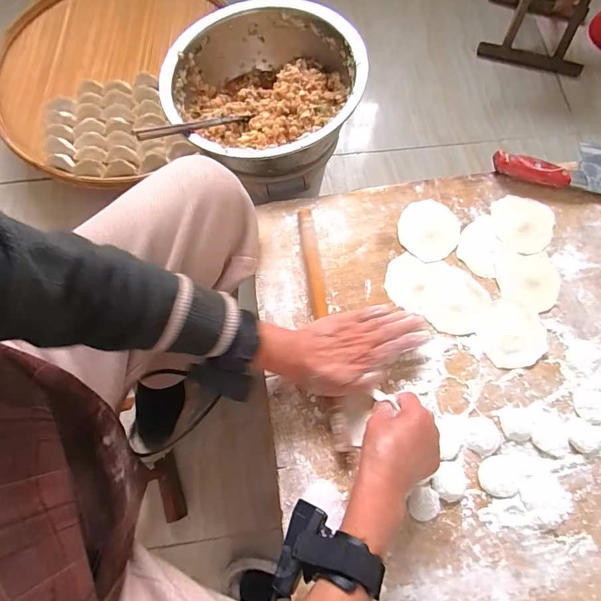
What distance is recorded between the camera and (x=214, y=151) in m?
0.508

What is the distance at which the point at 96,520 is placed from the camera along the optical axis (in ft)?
1.075

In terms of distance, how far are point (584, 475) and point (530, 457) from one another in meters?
0.063

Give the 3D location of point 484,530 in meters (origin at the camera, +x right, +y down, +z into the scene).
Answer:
(0.203, 0.253, 0.417)

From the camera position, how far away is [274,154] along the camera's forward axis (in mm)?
497

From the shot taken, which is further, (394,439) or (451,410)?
(451,410)

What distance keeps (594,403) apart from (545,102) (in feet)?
3.028

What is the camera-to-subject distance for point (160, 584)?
0.354 m

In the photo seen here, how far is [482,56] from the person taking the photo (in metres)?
1.065

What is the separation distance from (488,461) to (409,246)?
277mm

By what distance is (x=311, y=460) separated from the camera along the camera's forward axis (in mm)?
436

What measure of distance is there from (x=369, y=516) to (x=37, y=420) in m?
0.259

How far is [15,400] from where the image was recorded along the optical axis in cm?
23.3

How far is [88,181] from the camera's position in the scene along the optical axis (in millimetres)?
772

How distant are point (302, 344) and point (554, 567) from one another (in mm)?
360

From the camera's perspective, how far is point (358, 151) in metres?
0.960

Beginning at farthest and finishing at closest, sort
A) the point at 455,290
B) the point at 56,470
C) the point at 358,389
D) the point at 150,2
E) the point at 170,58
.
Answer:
the point at 150,2 > the point at 170,58 > the point at 455,290 > the point at 358,389 > the point at 56,470

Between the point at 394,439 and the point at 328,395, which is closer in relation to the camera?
the point at 394,439

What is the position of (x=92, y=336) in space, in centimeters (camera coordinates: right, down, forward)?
(-17.9, 3.1, 32.7)

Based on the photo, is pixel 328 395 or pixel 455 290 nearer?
pixel 328 395

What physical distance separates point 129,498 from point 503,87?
1.256 metres

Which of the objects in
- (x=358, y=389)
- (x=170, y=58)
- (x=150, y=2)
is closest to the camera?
(x=358, y=389)

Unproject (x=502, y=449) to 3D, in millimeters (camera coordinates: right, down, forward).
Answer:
(234, 173, 438)
